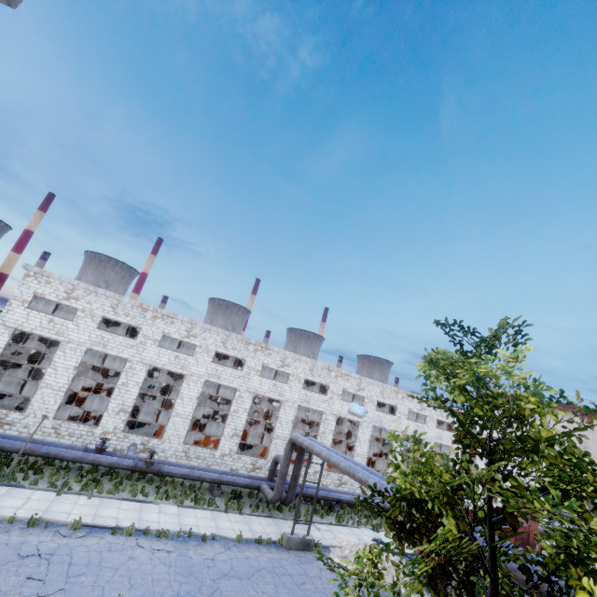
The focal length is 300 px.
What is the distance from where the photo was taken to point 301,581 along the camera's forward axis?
13594mm

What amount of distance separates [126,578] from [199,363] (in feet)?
50.3

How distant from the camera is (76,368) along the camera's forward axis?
71.3 ft

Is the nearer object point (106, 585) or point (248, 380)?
point (106, 585)

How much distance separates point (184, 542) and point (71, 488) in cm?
690

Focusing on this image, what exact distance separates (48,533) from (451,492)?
15835 mm

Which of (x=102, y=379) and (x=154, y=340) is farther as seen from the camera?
(x=102, y=379)

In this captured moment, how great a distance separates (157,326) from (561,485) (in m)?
25.2

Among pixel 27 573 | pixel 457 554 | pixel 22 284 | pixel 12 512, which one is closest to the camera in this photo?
pixel 457 554

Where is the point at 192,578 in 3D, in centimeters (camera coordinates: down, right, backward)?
(1109, -419, -1180)

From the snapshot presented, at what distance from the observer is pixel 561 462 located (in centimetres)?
443

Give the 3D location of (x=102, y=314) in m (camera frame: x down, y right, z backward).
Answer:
(1.26, -15.11, -22.97)

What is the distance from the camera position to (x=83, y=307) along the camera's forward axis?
2256 centimetres

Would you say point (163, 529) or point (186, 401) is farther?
point (186, 401)

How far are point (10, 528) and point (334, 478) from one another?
23.8 m

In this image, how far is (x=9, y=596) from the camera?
8.91 meters

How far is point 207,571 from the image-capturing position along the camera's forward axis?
41.0 feet

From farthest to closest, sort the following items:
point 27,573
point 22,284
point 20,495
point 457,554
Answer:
1. point 22,284
2. point 20,495
3. point 27,573
4. point 457,554

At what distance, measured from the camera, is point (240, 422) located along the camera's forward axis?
84.8 feet

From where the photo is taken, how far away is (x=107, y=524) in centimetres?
1375

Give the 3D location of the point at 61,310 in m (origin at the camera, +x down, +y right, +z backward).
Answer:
(1.19, -24.17, -30.39)

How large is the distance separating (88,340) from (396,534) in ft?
81.1

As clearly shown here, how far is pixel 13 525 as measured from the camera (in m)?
12.0
